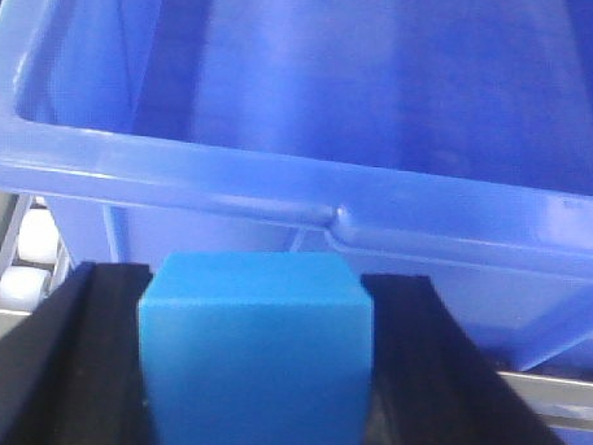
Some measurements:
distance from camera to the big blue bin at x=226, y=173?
0.187 meters.
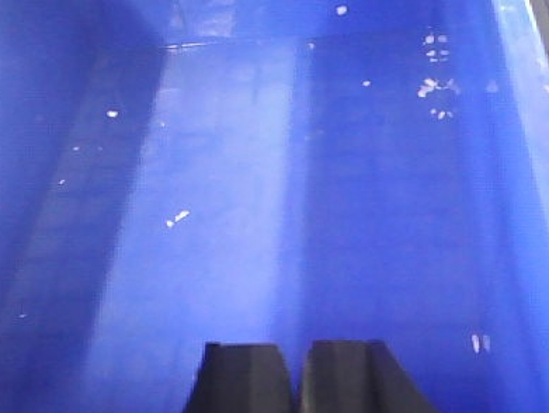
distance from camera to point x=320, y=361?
0.104 meters.
